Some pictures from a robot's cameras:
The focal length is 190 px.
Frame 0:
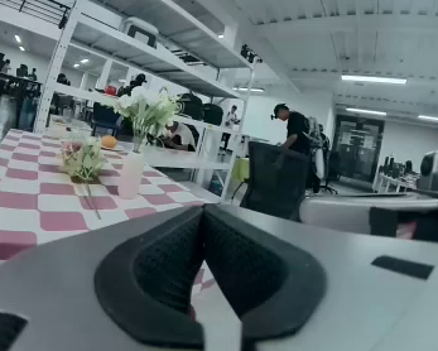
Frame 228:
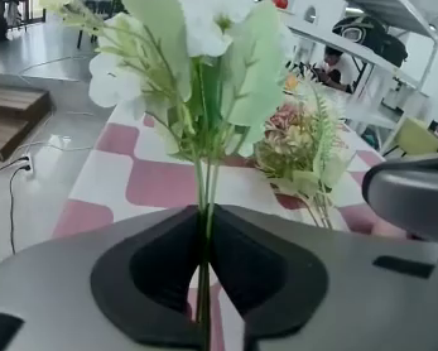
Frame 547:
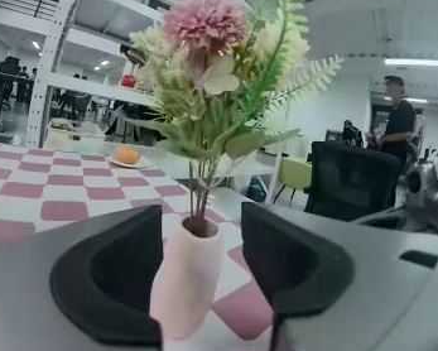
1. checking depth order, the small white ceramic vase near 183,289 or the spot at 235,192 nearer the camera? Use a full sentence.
Of the small white ceramic vase near 183,289 and the spot at 235,192, nearest the camera position is the small white ceramic vase near 183,289.
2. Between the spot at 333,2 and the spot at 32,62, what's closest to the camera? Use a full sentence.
Comparing the spot at 333,2 with the spot at 32,62, the nearer to the camera is the spot at 333,2.
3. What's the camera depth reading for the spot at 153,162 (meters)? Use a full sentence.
The depth of the spot at 153,162 is 1.2 metres.
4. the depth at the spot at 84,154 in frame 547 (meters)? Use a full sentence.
The distance between the camera and the spot at 84,154 in frame 547 comes out to 0.6 metres.
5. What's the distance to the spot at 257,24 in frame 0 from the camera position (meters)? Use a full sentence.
The depth of the spot at 257,24 in frame 0 is 2.5 metres.
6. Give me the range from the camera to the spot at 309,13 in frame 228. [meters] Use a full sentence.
Relative to the camera, the spot at 309,13 in frame 228 sits at a depth of 3.1 metres.
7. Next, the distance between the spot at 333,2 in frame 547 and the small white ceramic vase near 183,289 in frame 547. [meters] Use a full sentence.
The straight-line distance between the spot at 333,2 in frame 547 and the small white ceramic vase near 183,289 in frame 547 is 3.2 metres.
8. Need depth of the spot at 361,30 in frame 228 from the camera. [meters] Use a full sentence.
Relative to the camera, the spot at 361,30 in frame 228 sits at a depth of 0.9 metres.
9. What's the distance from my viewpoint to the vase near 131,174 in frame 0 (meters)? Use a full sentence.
Relative to the camera, the vase near 131,174 in frame 0 sits at a depth of 0.5 metres.
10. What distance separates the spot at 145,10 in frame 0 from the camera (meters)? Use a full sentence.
The spot at 145,10 in frame 0 sits 1.1 metres from the camera.
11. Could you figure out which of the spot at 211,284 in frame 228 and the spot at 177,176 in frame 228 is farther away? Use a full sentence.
Comparing the spot at 177,176 in frame 228 and the spot at 211,284 in frame 228, the more distant object is the spot at 177,176 in frame 228.
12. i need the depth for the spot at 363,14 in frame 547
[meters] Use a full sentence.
The camera sees the spot at 363,14 in frame 547 at a depth of 1.8 metres.
